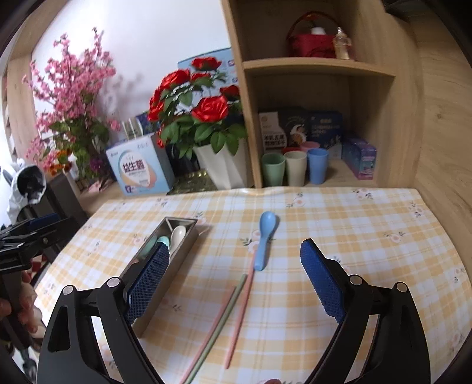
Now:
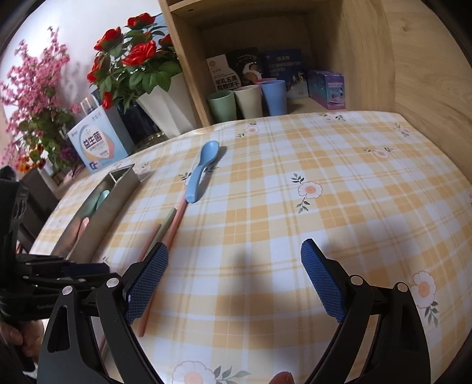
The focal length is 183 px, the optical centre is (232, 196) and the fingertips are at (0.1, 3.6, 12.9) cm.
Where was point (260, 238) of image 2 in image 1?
[311, 304]
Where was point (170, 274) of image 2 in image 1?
[248, 326]
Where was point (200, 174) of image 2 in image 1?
[265, 246]
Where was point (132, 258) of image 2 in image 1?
[210, 311]
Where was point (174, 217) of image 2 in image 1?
[246, 282]
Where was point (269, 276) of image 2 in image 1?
[316, 328]
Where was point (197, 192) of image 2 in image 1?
[264, 263]
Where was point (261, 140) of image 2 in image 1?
[308, 215]
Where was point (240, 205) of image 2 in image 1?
[297, 278]
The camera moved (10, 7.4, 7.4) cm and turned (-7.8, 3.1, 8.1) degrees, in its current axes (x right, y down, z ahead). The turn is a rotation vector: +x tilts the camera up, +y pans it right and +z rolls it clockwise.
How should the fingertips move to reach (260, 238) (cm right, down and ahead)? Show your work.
Match in image 1: (311, 304)
Lens distortion: too large to triangulate
Depth ≈ 17.8 cm
Right of the camera = (x - centre x) · depth / focal length = (260 - 232) · 17.8 / 183 = 2.7 cm
Down from the camera = (y - centre y) · depth / focal length = (238 - 196) · 17.8 / 183 = 4.1 cm
Offset = (right, down, depth) - fingertips = (2.7, 4.1, 17.8) - (0.1, 3.6, 12.9) = (2.6, 0.5, 4.9) cm
Would closing now pinch that exact spot? no
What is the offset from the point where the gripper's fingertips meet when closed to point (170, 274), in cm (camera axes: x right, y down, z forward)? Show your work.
Match in image 1: (248, 326)
Lens distortion: too large to triangulate
Depth ≈ 17.1 cm
Right of the camera ≈ -6.6 cm
Down from the camera ≈ 8.2 cm
Offset = (right, down, depth) - fingertips = (-6.6, 8.2, 17.1) - (0.1, 3.6, 12.9) = (-6.7, 4.6, 4.2) cm
Would closing now pinch that exact spot? no
